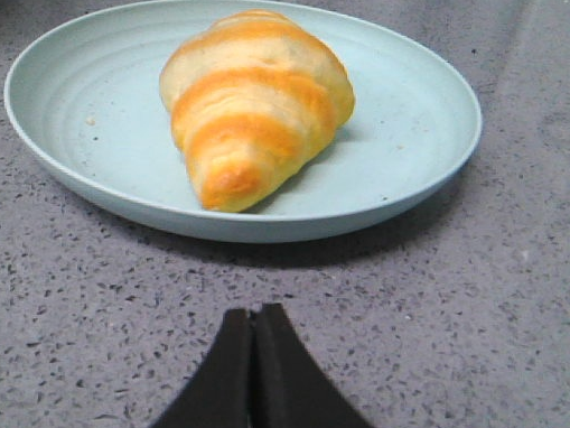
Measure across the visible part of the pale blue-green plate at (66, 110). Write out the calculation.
True size ≈ 18.5 cm
Edge pixels: (4, 105), (481, 135)
Size in the image = √((481 - 4)² + (135 - 105)²) = 478 px
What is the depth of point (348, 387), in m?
0.16
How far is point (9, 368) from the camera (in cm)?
15.3
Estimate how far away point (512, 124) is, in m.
0.29
